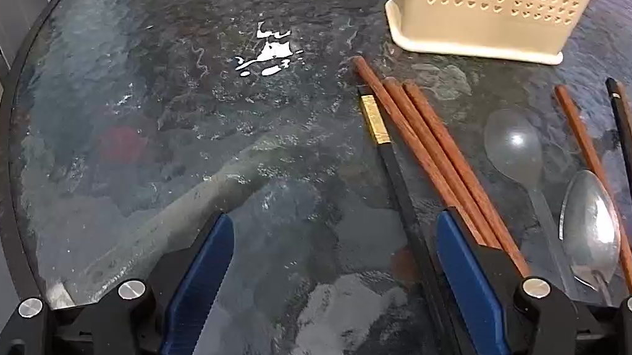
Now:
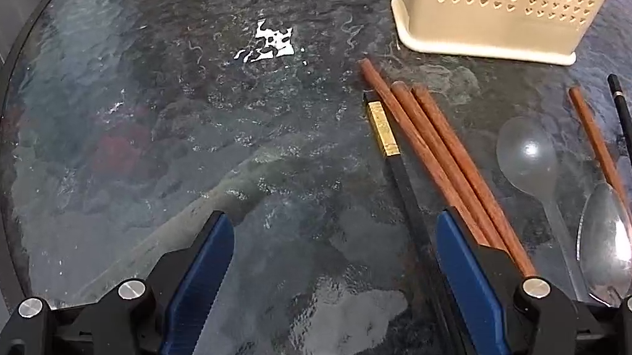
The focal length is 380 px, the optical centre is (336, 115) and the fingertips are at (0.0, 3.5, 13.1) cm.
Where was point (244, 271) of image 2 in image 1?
[244, 247]
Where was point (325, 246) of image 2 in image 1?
[320, 227]
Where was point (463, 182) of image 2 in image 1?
[450, 169]
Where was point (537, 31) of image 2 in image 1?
[524, 32]
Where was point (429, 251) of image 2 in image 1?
[417, 233]
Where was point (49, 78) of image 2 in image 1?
[58, 74]
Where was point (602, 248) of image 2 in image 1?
[584, 232]
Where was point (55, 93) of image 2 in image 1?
[64, 87]
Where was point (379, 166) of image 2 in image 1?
[371, 154]
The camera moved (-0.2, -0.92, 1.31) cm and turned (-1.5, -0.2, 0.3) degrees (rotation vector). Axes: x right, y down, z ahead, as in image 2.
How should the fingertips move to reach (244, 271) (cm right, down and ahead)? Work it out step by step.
In image 1: (244, 247)
Lens distortion: too large to triangulate
Estimated depth ~ 13.8 cm
Right of the camera ~ -3.6 cm
Down from the camera ~ 6.2 cm
From the fingertips = (right, down, depth) - fingertips = (-3.6, 6.2, 13.8) - (0.0, 3.5, 13.1) = (-3.6, 2.7, 0.7) cm
Would closing now pinch that exact spot? no
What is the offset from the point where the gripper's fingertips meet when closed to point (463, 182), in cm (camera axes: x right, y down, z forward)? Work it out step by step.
In image 1: (450, 169)
Lens distortion: small
Corrected for the turn = (450, 169) rotated by (1.5, 0.2, -0.3) degrees = (451, 158)
Shift in y = 158 - 182 = -24 px
Pixels from centre = 158 - 115 = 43 px
Depth = (focal length * move down - pixels from centre * move ahead) / shift = (380 * (-0.92) - 43 * 1.31) / (-24) = (-349.6 - 56.33) / (-24) = -405.93 / (-24) = 16.9 cm
Right of the camera ~ 5.9 cm
Down from the camera ~ 3.1 cm
From the fingertips = (right, down, depth) - fingertips = (5.9, 3.1, 16.9) - (0.0, 3.5, 13.1) = (5.9, -0.4, 3.8) cm
Would closing now pinch that exact spot? no
